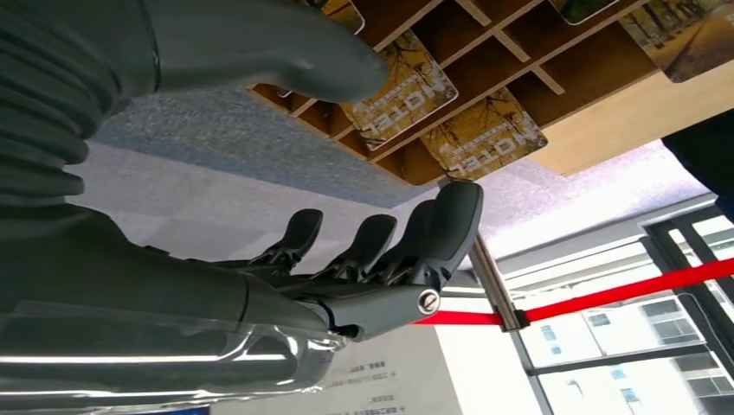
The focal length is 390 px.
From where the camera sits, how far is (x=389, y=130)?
0.220 m

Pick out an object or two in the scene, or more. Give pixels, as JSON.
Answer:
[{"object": "card", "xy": [399, 92]}]

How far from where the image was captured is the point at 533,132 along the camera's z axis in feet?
0.747
